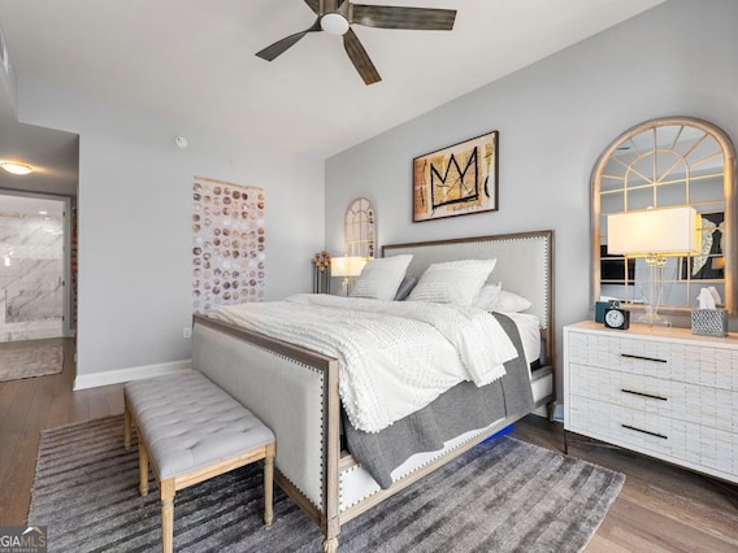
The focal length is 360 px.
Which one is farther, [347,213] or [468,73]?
[347,213]

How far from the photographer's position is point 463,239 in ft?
10.6

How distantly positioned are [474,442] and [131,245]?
11.8 feet

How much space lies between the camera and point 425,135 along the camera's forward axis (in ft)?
12.0

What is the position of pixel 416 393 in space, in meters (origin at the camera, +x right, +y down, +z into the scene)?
(0.21, 0.50, 1.52)

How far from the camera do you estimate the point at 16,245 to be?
763 centimetres

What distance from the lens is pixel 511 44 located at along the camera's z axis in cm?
255

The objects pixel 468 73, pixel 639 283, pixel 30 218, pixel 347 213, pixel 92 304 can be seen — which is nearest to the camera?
pixel 639 283

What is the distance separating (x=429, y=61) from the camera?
276 centimetres

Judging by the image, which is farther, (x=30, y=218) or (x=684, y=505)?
(x=30, y=218)

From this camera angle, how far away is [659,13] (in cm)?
214

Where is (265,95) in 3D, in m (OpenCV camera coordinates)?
(-0.94, -1.67, 3.33)

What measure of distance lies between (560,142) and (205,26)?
2.61 metres

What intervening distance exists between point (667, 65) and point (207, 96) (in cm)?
357

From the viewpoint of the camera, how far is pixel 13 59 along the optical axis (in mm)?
2819

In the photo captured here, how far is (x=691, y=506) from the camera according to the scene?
1575 millimetres

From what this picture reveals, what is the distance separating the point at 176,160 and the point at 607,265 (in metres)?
4.14

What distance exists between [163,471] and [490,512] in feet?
4.39

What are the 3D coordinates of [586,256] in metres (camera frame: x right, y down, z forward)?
(1.54, -0.14, 2.46)

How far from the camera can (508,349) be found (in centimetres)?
199

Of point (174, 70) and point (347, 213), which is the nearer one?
point (174, 70)

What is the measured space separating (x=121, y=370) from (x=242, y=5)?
3375 millimetres

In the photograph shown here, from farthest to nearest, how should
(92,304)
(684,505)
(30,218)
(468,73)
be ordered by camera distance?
1. (30,218)
2. (92,304)
3. (468,73)
4. (684,505)
